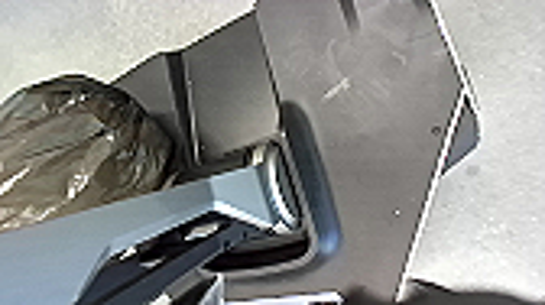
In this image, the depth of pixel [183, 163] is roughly 50.9 centimetres.
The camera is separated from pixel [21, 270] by 14.4 centimetres.
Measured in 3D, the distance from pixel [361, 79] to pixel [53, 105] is 39.8 centimetres.
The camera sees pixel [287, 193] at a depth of 36.1 centimetres.
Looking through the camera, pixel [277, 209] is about 34.2 centimetres away.
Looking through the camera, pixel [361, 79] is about 38.7 centimetres away.
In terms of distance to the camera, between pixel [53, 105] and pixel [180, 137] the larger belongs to pixel [180, 137].
